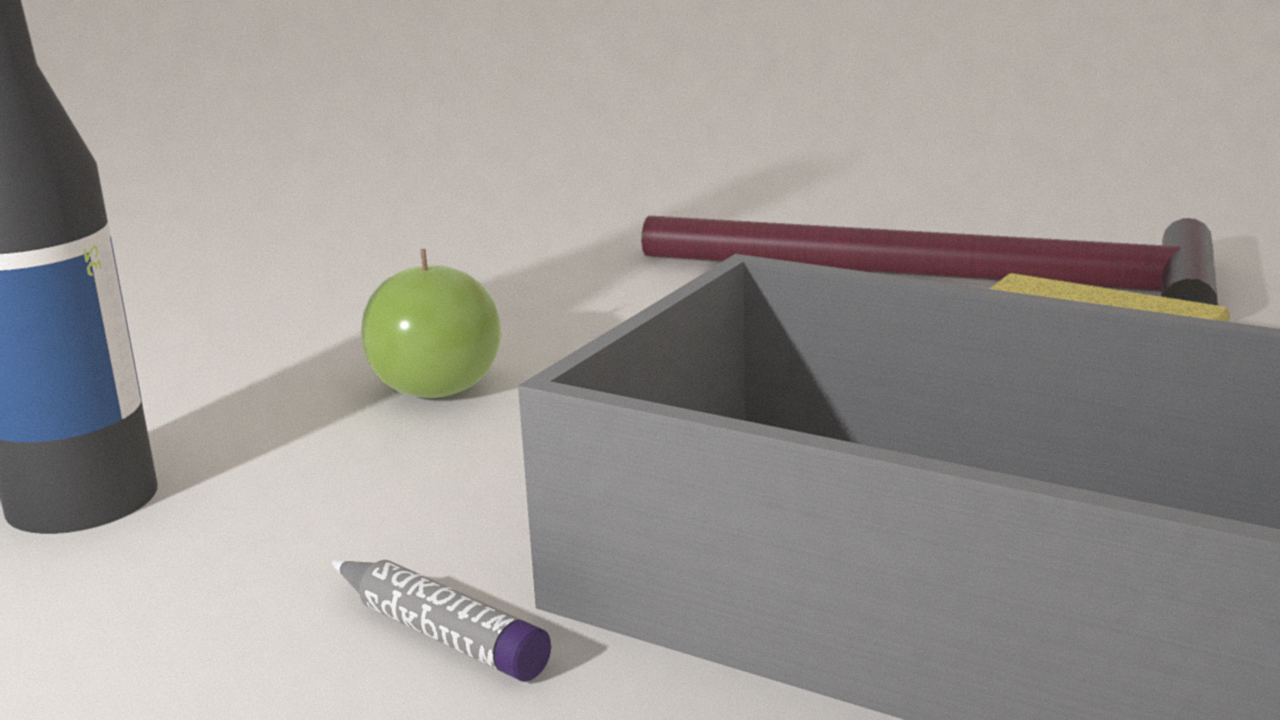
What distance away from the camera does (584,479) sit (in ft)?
1.476

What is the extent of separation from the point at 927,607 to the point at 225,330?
0.482m

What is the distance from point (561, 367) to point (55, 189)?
0.664 ft

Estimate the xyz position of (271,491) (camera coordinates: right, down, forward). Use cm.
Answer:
(-15.2, 5.4, 57.4)

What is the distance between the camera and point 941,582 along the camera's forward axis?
1.289 ft

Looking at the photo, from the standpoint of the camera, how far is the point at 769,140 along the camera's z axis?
3.689ft

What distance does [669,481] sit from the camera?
43.2cm

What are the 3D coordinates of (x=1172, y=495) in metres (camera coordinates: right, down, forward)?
(0.192, 0.049, 0.502)

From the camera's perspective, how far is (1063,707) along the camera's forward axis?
0.386 meters

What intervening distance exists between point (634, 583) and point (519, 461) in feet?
0.488

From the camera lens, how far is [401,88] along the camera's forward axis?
1401 mm

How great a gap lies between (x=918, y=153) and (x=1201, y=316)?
0.448m

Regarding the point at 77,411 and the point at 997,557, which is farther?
the point at 77,411

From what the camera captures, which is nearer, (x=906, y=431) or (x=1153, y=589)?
(x=1153, y=589)

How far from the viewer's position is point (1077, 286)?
0.686 meters

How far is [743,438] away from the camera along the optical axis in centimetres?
41.2

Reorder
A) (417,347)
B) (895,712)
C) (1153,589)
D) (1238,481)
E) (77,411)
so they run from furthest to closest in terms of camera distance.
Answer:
(417,347), (77,411), (1238,481), (895,712), (1153,589)
